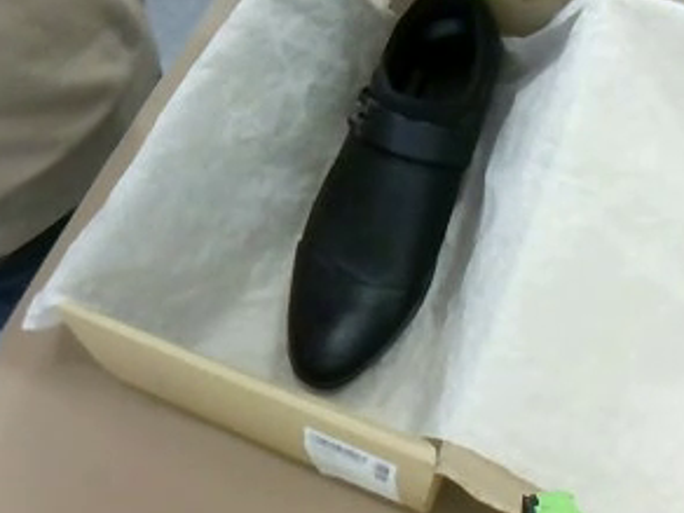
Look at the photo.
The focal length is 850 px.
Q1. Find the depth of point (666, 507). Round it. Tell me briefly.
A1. From the viewpoint of this photo, point (666, 507) is 43cm away.

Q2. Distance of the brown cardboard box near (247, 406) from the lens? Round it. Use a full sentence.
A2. The camera is separated from the brown cardboard box near (247, 406) by 42cm.

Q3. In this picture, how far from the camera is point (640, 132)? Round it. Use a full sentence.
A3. From where the picture was taken, point (640, 132) is about 48cm away.

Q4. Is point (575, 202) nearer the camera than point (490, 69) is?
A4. yes

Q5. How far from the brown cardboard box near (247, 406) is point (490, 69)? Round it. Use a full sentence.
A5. In the real scene, point (490, 69) and the brown cardboard box near (247, 406) are separated by 26cm, point to point.

